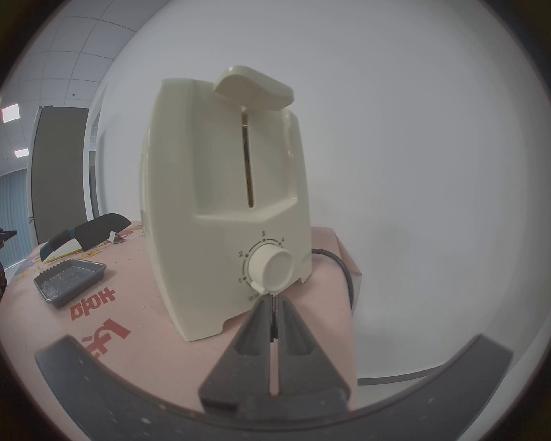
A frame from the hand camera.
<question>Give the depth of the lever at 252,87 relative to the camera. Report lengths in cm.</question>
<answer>6.2 cm</answer>
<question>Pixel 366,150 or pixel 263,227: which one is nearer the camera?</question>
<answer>pixel 263,227</answer>
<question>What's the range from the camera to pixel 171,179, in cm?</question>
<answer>6.1 cm</answer>
